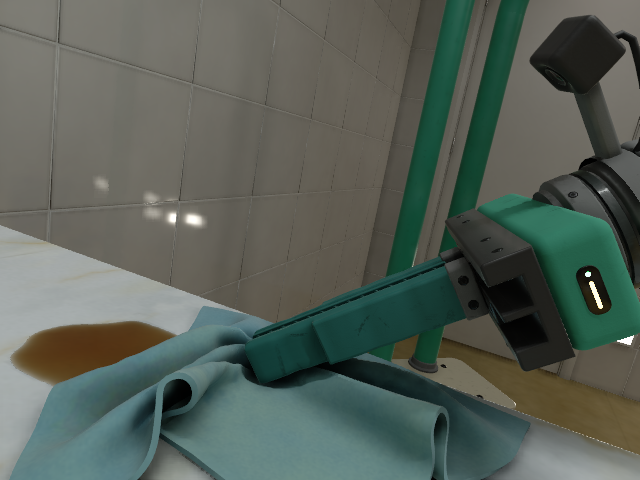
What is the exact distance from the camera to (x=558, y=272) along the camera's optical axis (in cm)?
16.1

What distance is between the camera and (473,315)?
21.4cm

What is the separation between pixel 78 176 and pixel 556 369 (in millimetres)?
2378

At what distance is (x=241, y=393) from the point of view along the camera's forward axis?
23.7 cm

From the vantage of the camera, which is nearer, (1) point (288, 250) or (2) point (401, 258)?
(2) point (401, 258)

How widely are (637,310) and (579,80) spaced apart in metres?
0.097

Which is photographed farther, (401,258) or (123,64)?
(401,258)

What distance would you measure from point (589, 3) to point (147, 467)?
2562mm

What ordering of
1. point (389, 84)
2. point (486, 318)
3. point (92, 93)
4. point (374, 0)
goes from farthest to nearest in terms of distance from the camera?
point (486, 318), point (389, 84), point (374, 0), point (92, 93)

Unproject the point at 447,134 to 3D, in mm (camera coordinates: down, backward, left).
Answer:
(-559, -2335, -675)

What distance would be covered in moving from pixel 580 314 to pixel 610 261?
2.2 centimetres

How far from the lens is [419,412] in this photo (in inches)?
7.74

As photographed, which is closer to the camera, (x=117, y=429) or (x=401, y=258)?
(x=117, y=429)

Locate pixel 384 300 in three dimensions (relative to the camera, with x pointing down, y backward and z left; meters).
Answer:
(0.030, -0.221, -0.032)

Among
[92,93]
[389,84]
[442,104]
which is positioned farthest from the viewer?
[389,84]

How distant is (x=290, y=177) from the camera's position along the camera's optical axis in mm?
1448

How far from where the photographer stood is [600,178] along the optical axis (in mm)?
200

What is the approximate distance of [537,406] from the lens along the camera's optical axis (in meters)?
1.933

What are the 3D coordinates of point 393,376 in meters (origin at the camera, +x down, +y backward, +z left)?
(0.076, -0.247, -0.041)

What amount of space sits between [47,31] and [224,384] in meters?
0.646

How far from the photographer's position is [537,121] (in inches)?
85.71

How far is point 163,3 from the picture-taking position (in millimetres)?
810

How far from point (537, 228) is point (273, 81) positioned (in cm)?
114.2
